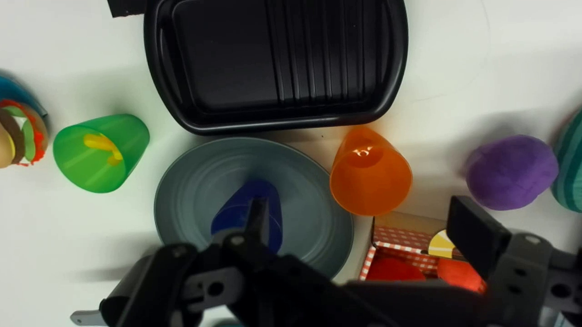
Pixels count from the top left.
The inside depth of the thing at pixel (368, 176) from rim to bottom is 7.5 centimeters.
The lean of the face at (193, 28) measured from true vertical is 88°.
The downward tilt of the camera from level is 63°.
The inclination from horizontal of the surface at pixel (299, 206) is 4°.
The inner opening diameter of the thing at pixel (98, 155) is 7.4 centimeters.
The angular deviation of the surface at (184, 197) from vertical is 66°.
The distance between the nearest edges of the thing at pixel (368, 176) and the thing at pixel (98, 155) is 20.5 centimeters.
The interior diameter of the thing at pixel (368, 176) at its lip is 6.8 centimeters.
